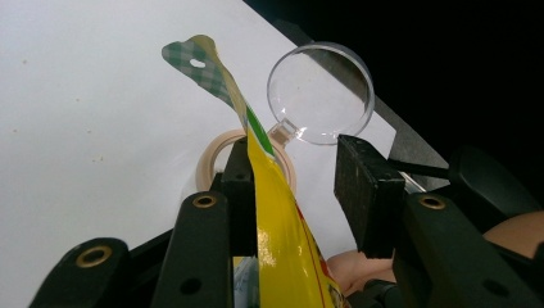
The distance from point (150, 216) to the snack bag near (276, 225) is 221 mm.
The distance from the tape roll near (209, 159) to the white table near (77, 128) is 150 mm.
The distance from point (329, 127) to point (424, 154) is 1506 mm.
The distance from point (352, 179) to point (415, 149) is 1628 mm.
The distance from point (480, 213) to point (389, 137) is 163 mm.
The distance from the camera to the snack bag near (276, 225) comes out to 73 mm.
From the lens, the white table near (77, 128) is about 260 mm away.
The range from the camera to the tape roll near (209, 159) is 206 mm.
